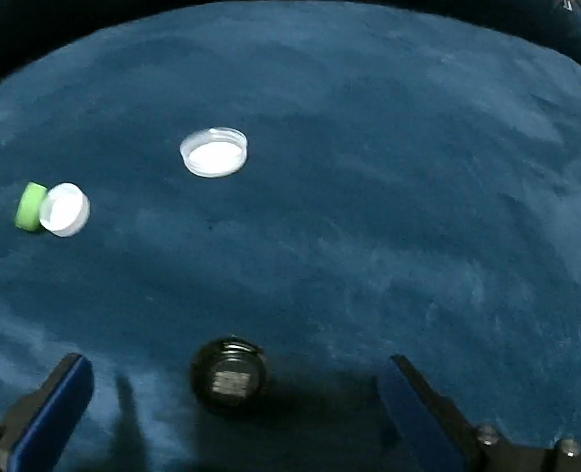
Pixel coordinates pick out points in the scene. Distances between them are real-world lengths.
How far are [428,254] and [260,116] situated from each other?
15.2cm

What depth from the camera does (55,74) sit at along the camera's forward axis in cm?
32.4

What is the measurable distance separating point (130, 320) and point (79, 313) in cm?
3.0

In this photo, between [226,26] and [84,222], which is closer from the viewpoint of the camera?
[84,222]

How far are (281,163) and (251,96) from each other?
8.6cm

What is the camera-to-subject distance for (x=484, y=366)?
0.138m

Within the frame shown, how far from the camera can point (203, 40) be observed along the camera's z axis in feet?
1.087

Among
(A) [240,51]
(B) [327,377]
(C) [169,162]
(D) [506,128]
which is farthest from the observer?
(A) [240,51]

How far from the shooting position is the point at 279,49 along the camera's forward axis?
31.4 cm

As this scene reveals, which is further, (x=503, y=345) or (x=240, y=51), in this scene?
(x=240, y=51)

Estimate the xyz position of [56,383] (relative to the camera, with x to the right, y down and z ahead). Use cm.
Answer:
(-6.6, 4.2, 7.7)

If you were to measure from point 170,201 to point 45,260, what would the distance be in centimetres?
8.3

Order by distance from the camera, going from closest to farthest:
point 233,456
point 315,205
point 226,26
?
point 233,456
point 315,205
point 226,26

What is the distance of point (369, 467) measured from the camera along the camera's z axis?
0.116 meters

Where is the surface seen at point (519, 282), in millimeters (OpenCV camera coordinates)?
(130, 22, 164)

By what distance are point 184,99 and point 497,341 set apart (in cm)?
27.4

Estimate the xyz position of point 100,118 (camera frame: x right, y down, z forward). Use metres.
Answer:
(-0.156, -0.104, 0.254)

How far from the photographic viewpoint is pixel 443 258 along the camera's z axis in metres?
0.173

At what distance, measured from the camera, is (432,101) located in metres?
0.267

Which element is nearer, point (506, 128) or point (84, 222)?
point (84, 222)

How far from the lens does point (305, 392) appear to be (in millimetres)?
135

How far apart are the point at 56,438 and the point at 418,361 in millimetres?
142

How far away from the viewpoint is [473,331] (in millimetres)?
149
